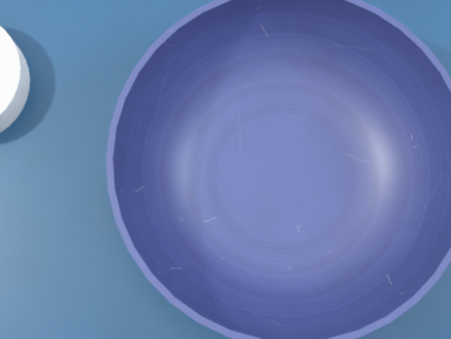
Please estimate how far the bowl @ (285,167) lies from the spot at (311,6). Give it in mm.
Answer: It's about 80 millimetres.
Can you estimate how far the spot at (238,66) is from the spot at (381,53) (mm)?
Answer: It's about 70 millimetres.
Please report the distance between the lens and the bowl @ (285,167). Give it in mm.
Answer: Close to 364 millimetres.
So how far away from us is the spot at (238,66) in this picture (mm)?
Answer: I'd estimate 363 millimetres.
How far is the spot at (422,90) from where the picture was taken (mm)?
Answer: I'd say 341 millimetres.
